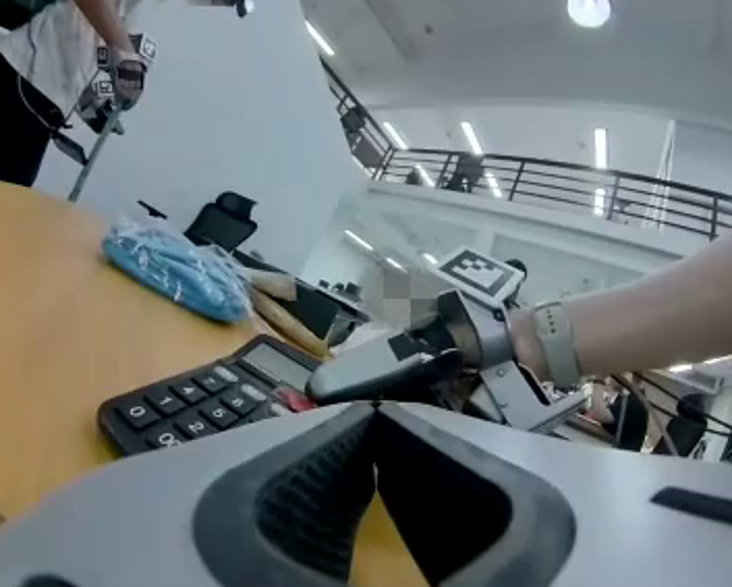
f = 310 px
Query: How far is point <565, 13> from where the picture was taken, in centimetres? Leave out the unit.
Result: 270.9
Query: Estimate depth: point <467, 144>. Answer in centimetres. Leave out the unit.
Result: 512.5
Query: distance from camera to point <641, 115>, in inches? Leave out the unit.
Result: 119.3
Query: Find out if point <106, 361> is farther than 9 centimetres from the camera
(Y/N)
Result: Y
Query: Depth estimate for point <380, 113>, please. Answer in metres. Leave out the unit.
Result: 5.512
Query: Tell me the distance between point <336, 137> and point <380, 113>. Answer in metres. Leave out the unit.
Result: 3.451
